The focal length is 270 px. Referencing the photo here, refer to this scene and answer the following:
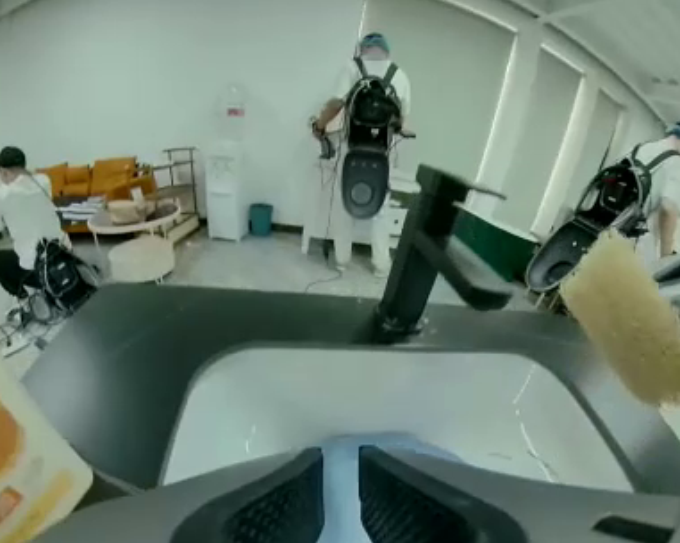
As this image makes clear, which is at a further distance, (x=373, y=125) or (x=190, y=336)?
(x=373, y=125)

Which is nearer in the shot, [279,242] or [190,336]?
[190,336]

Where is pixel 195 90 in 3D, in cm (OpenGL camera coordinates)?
(-121.8, 162.4, -202.1)

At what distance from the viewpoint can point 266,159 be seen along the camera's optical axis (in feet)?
7.825

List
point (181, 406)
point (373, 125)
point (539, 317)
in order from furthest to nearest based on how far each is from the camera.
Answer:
point (373, 125) > point (539, 317) > point (181, 406)

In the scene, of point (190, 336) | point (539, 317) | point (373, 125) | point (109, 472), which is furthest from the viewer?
point (373, 125)

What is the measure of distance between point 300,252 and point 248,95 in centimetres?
144.0

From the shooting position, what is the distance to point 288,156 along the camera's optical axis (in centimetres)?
240.8

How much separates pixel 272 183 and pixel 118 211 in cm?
141.4

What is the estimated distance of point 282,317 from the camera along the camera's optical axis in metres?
0.295

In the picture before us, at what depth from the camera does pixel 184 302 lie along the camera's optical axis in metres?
0.288

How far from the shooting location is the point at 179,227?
2.083 meters

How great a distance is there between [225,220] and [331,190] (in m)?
0.926

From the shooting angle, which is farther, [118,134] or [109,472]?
[118,134]

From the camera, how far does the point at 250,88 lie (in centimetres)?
210.6

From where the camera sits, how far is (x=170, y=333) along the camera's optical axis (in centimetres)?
24.3

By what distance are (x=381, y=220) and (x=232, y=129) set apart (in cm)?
139.0

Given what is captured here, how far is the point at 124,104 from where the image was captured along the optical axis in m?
1.917

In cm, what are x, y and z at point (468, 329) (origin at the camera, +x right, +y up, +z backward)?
(17.4, -7.4, -33.8)

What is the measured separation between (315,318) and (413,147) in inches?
106.94

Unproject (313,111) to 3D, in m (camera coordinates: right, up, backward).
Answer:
(-0.226, 1.425, -2.279)

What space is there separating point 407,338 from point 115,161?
294.0cm

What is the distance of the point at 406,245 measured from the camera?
0.894 feet
